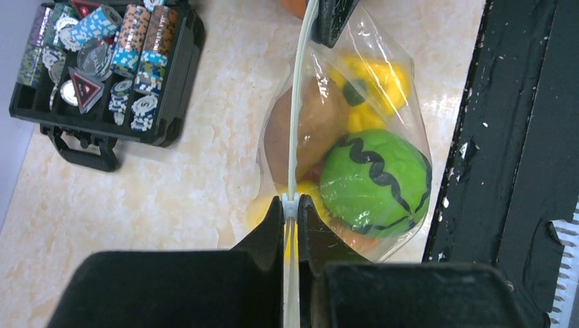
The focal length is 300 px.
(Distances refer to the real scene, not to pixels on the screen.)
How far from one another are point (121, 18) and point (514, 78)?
54.1 centimetres

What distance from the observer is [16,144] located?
561mm

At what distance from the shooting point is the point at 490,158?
315mm

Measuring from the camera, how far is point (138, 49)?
42.5 centimetres

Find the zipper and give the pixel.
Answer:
(295,122)

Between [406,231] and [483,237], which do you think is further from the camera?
[483,237]

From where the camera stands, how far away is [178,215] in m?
0.431

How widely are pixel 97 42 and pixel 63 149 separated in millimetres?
192

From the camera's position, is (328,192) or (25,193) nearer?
(328,192)

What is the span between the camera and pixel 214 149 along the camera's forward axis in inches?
16.79

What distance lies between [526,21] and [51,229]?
75.6cm

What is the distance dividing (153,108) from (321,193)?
30.7 cm

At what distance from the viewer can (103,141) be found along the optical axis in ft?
1.438

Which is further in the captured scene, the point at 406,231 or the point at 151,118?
the point at 151,118

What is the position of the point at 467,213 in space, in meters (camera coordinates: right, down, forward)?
(0.186, 0.053, 0.315)

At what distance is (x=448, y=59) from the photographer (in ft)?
1.130

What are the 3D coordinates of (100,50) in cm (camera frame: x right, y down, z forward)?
(-29.0, -16.9, 43.6)

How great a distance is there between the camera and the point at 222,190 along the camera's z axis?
1.358ft
